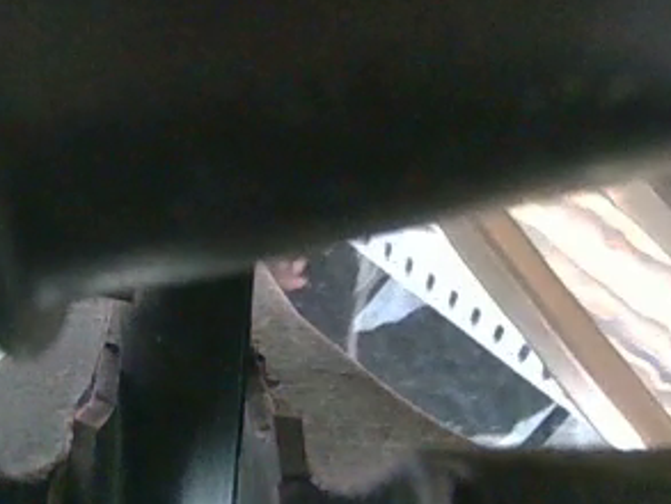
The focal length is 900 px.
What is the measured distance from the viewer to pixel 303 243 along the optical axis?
0.07 meters

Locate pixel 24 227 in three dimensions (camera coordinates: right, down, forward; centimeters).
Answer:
(-2.3, -0.2, 6.4)

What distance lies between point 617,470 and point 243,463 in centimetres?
7.0

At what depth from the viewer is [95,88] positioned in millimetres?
59

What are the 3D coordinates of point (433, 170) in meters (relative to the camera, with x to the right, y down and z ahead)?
(0.007, -0.006, 0.069)

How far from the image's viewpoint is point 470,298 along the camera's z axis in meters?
0.37

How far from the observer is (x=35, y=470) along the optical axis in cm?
6.9

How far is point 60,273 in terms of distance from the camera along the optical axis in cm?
6.8

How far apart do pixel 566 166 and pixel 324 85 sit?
2.1 cm

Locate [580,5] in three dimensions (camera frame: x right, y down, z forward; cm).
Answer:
(1.7, -1.7, 6.3)

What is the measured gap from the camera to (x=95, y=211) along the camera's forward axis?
65mm

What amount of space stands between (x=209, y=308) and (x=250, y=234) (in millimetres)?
26

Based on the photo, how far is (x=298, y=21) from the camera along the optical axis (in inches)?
2.33

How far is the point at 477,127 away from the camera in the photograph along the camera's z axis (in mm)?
68

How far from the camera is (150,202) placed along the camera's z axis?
66 millimetres

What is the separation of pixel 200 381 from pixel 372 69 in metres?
0.05

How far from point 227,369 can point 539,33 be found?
0.168 ft

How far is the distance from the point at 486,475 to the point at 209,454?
0.07 metres
